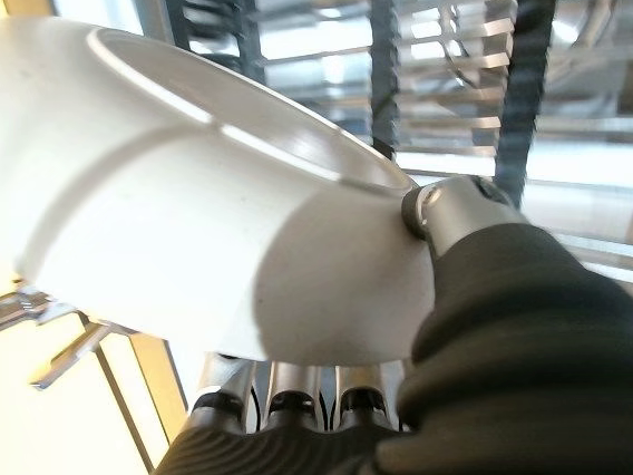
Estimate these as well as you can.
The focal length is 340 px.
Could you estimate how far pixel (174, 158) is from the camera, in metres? 0.079 metres
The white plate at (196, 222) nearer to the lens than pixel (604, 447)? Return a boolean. false
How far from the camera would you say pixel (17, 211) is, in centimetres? 7.3 centimetres
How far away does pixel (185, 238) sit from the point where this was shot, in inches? 3.0 inches
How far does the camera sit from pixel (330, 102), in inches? 10.2 inches
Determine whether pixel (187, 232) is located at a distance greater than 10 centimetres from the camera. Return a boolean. false
